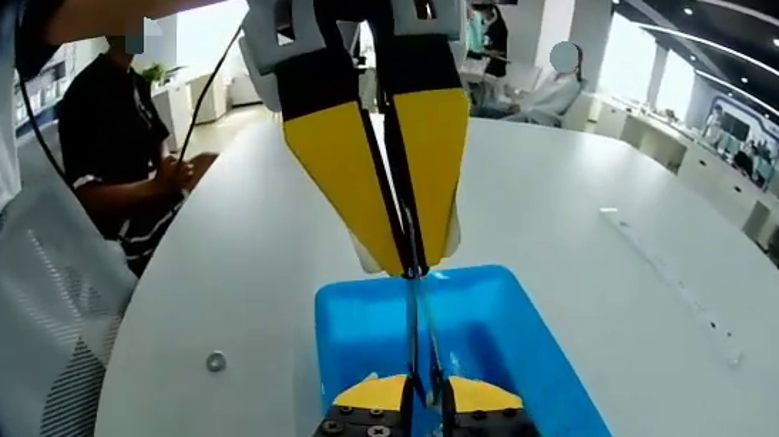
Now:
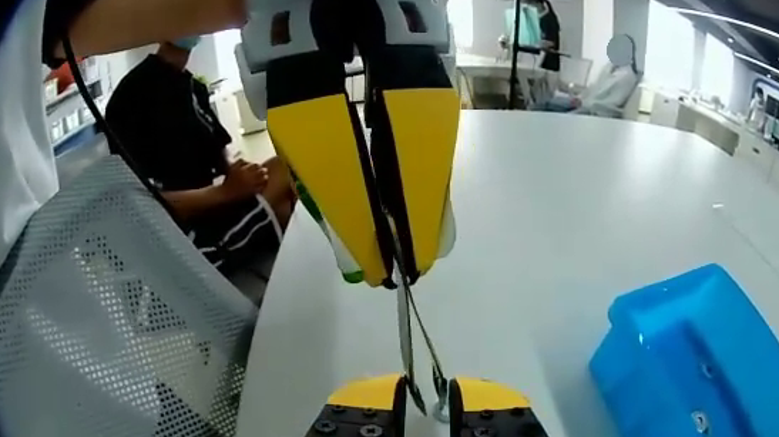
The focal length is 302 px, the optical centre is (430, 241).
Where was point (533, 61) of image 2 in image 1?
[476, 66]
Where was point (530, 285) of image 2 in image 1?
[319, 274]
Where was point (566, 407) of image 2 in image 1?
[302, 378]
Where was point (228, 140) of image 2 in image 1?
[165, 135]
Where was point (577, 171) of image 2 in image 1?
hidden
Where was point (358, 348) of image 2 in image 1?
[183, 310]
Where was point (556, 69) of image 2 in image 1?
[501, 74]
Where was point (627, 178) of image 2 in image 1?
[493, 180]
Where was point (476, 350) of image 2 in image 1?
[252, 321]
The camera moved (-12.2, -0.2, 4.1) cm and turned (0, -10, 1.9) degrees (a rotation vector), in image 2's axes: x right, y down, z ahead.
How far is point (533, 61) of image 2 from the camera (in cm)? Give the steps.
In image 1: (476, 66)
Lens distortion: too large to triangulate
Estimated depth ≈ 186.9 cm
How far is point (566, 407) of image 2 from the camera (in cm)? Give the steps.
In image 1: (302, 378)
Lens distortion: too large to triangulate
Estimated depth ≈ 13.4 cm
